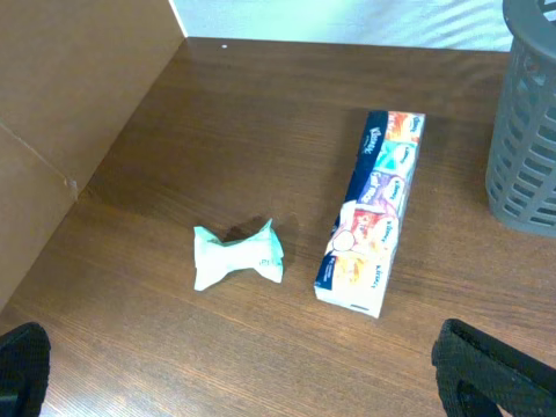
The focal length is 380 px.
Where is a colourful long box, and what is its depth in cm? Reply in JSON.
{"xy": [351, 282], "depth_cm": 40.5}
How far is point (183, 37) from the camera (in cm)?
81.6
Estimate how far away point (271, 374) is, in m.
0.432
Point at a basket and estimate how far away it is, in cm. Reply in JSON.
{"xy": [555, 168], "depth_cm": 30.7}
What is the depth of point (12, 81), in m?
0.513
